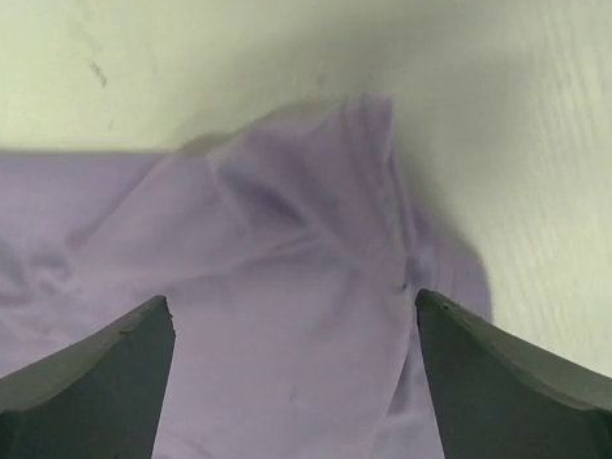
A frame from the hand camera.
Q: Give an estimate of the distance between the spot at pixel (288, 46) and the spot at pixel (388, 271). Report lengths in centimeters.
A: 10.2cm.
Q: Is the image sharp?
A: No, it's somewhat blurry
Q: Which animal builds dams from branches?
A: The beaver
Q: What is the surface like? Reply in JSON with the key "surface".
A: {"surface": "pale, off-white"}
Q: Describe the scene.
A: A crumpled piece of purple fabric, possibly a garment, lies on a pale surface. Two dark gripper fingers reach in from the bottom corners, over the cloth.
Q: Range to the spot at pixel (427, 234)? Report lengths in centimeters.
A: 21.5cm.
